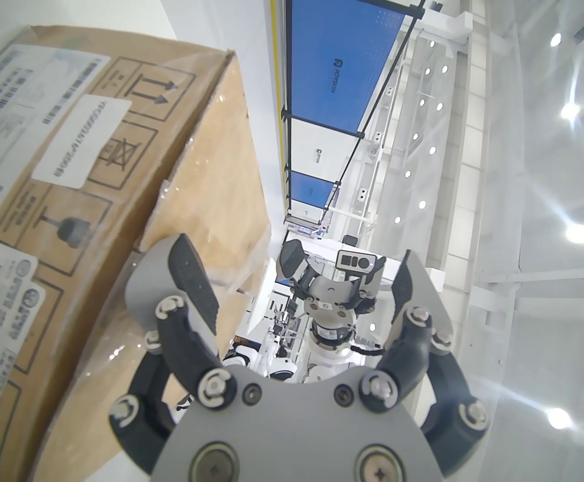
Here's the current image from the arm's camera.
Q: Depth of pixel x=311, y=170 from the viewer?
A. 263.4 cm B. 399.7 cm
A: B
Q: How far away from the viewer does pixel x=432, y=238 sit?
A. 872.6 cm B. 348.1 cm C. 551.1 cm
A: C
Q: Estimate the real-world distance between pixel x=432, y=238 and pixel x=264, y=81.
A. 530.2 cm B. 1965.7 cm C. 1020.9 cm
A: A
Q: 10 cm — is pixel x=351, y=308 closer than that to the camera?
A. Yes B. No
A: B
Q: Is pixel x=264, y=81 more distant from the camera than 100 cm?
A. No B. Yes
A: B
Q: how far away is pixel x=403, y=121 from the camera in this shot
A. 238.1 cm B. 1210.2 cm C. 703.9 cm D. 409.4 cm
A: C
